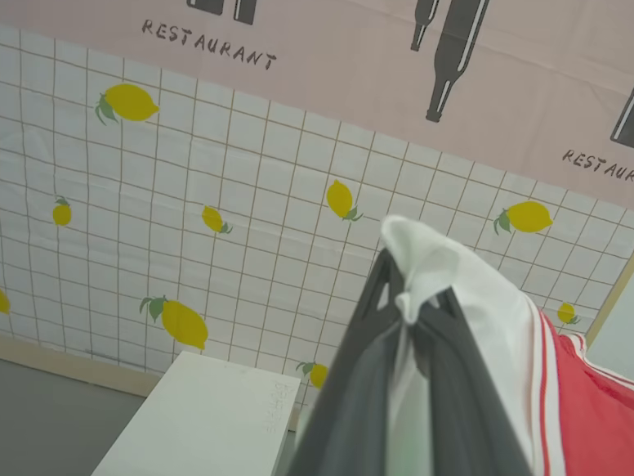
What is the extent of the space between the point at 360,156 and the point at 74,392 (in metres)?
0.706

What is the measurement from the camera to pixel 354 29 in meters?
0.499

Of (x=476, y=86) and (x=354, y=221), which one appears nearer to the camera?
(x=476, y=86)

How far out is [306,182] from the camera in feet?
1.946

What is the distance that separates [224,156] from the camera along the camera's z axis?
599 mm

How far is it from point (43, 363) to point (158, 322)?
27.3 cm

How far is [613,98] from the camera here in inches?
18.59

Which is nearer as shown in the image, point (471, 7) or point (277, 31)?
point (471, 7)

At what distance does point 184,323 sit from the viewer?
741 millimetres

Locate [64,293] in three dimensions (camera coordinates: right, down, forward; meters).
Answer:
(-0.424, 0.093, 0.756)

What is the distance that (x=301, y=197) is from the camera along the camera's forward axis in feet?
1.984

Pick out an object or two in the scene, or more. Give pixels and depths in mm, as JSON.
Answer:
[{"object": "tiled wall", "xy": [114, 195], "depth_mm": 656}, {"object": "white box", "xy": [196, 448], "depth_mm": 612}]

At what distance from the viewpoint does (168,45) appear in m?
0.548

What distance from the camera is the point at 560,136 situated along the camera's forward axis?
50.4cm

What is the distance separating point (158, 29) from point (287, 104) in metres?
0.185

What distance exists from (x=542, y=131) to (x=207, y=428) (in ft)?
2.168

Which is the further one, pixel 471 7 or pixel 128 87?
pixel 128 87

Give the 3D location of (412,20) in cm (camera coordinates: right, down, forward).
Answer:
(11.9, -27.7, 48.2)
